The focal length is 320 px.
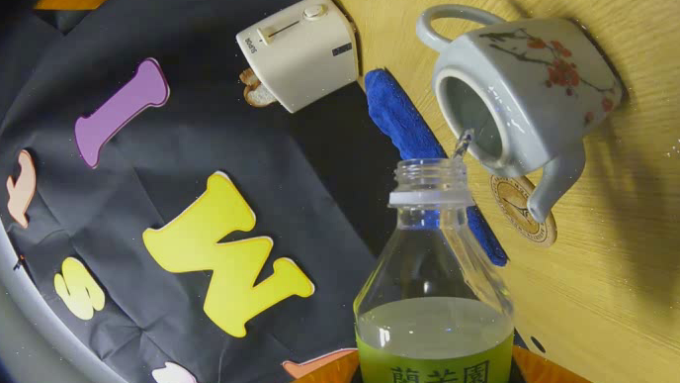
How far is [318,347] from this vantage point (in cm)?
68.9

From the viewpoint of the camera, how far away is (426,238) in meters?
0.10

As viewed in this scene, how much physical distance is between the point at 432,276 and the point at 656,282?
0.15 metres

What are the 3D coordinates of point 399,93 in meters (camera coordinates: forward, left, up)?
(0.396, -0.072, 0.148)

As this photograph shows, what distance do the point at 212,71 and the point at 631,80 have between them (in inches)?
27.35

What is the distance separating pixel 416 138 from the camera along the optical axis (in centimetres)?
41.7

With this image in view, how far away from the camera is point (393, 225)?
2.063 ft

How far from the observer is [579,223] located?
169 mm

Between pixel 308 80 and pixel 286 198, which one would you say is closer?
pixel 308 80

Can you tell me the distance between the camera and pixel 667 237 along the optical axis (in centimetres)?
9.0

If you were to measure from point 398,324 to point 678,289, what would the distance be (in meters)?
0.16

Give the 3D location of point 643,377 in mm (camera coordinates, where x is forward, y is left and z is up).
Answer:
(135, -263, -195)

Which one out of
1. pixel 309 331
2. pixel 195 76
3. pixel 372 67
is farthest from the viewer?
pixel 309 331

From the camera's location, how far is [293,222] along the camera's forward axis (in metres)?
0.65

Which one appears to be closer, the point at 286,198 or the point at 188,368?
the point at 286,198

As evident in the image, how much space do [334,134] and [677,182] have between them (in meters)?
0.58

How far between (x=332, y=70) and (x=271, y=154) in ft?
0.77

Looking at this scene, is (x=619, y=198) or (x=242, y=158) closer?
(x=619, y=198)

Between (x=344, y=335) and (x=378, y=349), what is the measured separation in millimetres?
667

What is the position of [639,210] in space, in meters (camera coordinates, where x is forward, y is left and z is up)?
(0.106, -0.149, -0.007)

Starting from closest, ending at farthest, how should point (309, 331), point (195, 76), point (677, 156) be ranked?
point (677, 156)
point (195, 76)
point (309, 331)

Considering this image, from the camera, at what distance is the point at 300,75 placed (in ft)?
1.47

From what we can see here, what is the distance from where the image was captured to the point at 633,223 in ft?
0.38
